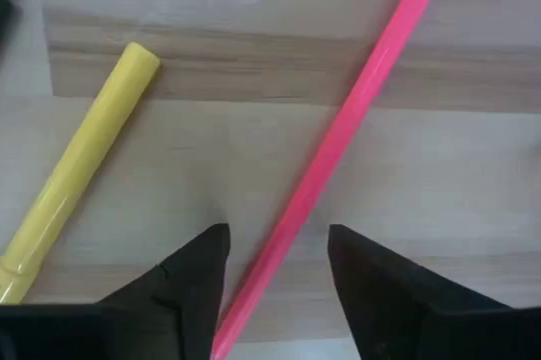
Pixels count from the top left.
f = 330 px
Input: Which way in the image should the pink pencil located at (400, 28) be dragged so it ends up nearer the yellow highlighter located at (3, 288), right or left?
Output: left
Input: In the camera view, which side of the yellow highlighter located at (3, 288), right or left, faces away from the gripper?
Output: left
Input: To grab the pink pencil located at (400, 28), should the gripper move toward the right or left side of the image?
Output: right
